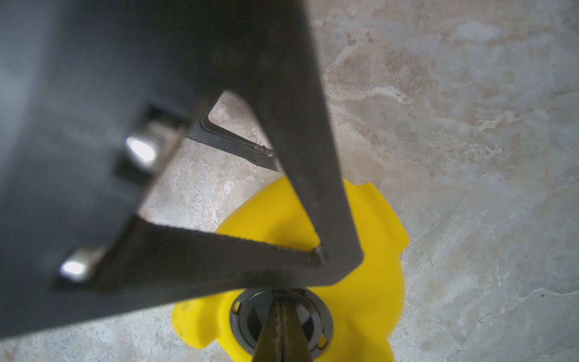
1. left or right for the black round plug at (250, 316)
left
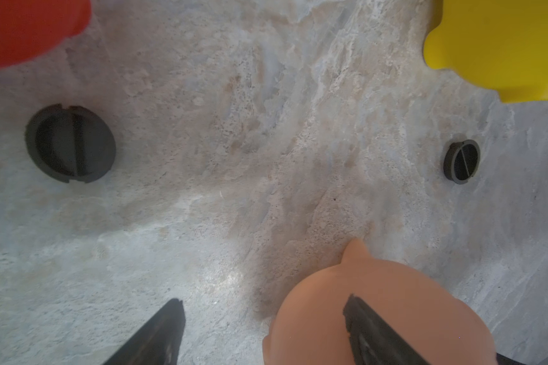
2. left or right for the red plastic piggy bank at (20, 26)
left
